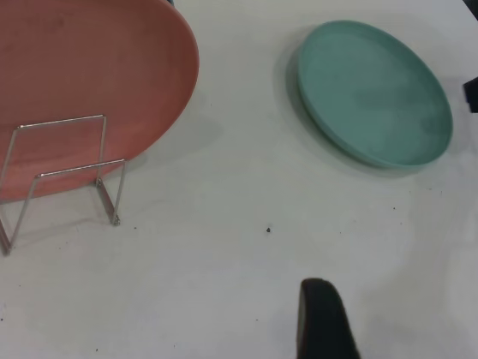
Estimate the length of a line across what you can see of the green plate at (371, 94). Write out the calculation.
Actual span ≈ 19.4 cm
Edge pixels: (310, 34), (435, 159)
Span in the image = √((435 − 310)² + (159 − 34)²) = 177 px
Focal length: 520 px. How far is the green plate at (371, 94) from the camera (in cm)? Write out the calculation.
Distance = focal length × actual span / span in the image = 520 × 19.4 / 177 = 57.0 cm
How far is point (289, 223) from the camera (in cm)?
48.5
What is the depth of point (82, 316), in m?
0.38
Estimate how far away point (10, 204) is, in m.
0.40
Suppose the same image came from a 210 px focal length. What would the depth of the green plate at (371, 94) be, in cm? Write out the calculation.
Distance = focal length × actual span / span in the image = 210 × 19.4 / 177 = 23.0 cm
